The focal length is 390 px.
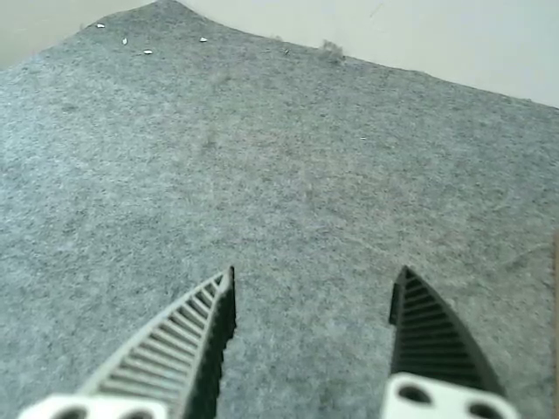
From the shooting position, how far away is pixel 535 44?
36.4 centimetres

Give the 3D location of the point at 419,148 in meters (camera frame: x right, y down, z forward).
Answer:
(0.104, -0.047, 0.291)

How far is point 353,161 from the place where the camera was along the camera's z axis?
28.3 cm

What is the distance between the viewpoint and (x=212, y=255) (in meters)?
0.23

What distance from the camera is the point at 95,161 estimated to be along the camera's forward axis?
27.7cm

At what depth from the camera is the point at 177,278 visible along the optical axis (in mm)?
221

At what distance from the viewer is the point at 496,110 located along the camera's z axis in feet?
1.07

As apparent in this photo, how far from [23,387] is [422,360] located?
0.19 m

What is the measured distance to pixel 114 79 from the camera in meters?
0.34

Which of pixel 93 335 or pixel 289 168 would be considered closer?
pixel 93 335

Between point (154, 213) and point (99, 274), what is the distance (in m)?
0.05

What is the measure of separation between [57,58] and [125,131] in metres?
0.13

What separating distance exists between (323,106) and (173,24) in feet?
0.63

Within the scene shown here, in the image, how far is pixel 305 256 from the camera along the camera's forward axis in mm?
233

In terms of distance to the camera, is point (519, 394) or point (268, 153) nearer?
point (519, 394)

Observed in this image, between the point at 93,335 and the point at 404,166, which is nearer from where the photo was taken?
the point at 93,335

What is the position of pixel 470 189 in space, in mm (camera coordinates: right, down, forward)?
(130, -15, 267)

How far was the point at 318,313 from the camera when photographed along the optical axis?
20.9 centimetres

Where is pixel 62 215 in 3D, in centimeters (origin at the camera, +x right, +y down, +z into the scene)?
(-13.4, 0.2, 24.6)

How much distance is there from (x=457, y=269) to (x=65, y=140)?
0.28 meters

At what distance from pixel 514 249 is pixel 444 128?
10.8 cm
